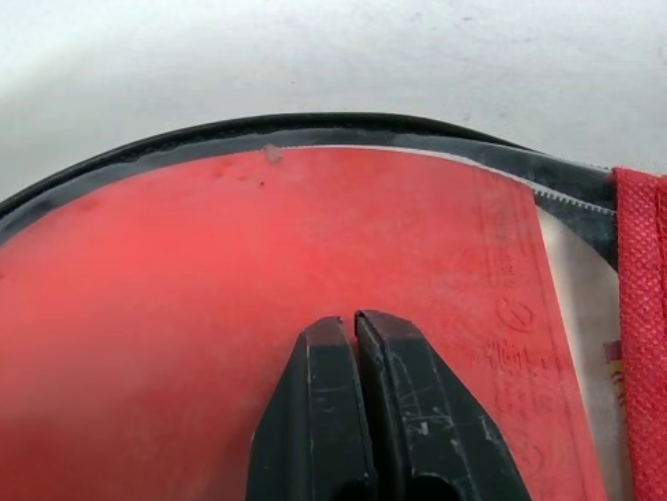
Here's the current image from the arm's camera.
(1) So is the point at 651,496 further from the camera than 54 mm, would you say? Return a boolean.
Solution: true
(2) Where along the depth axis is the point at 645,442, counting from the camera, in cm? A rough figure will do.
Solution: 10 cm
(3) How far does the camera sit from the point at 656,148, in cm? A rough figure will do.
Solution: 17 cm
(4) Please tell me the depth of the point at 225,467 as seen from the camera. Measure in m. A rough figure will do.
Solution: 0.09 m
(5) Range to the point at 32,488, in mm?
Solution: 91 mm
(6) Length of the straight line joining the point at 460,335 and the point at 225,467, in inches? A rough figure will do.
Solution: 2 in
